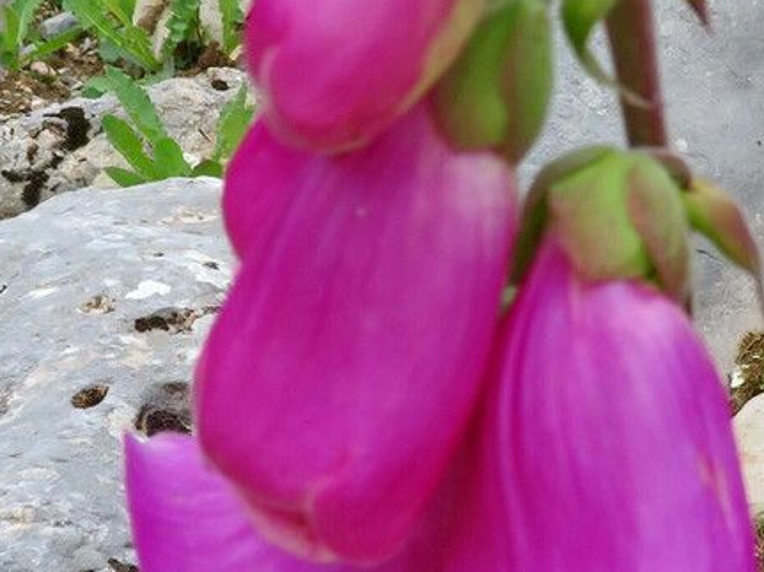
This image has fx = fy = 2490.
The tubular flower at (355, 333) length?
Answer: Around 3.7 cm long.
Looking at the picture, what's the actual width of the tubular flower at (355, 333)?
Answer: Around 2.2 cm, I'd say.
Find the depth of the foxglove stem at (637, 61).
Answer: Roughly 21.8 cm.
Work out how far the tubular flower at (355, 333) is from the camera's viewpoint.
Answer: 20.0 cm from the camera.
